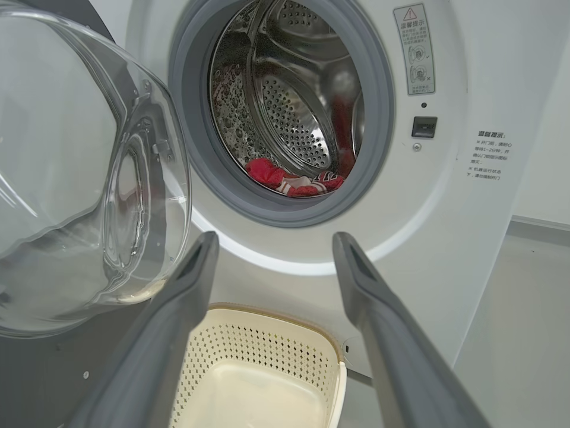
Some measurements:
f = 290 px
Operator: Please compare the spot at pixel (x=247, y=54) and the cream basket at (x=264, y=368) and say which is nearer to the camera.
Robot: Pretty sure it's the cream basket at (x=264, y=368).
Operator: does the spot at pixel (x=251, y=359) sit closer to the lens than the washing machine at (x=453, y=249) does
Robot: no
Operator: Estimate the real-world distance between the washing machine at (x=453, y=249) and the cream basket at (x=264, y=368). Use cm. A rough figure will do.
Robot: roughly 37 cm
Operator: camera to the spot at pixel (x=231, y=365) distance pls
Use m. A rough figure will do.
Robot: About 0.53 m.
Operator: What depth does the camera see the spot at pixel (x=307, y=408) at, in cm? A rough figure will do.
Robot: Roughly 46 cm.
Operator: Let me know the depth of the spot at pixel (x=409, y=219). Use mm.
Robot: The depth is 333 mm.
